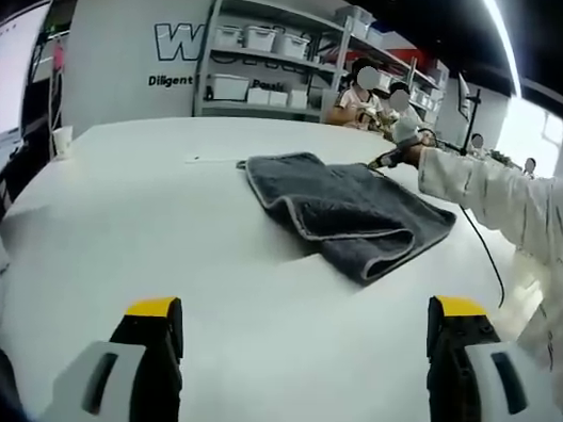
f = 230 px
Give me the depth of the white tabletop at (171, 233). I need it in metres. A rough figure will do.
0.27m from the camera.
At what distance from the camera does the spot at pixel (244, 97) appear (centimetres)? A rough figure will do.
224cm, roughly.
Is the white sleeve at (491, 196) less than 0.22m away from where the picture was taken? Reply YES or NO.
NO.
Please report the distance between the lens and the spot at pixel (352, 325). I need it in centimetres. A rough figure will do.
It's roughly 19cm from the lens.
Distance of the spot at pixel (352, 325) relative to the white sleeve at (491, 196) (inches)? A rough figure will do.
~16in
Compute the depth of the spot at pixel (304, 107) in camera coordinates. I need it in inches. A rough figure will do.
Close to 102in.
